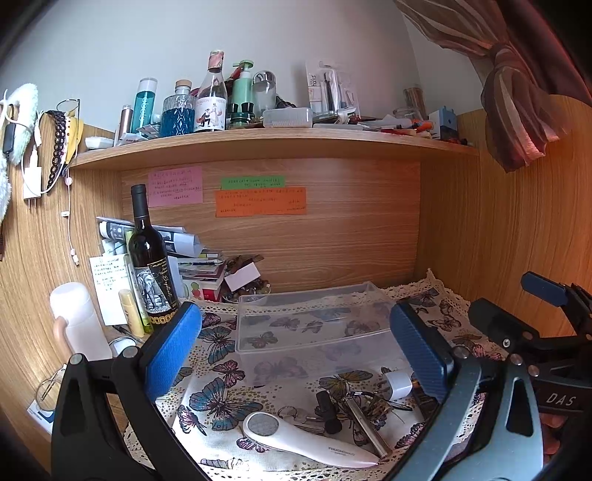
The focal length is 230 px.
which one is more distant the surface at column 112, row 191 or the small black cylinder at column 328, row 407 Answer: The surface at column 112, row 191.
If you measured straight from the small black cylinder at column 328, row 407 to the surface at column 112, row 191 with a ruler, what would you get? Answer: 0.584 meters.
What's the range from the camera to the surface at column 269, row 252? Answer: 0.524 meters.
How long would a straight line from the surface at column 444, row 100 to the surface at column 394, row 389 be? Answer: 0.626 meters.
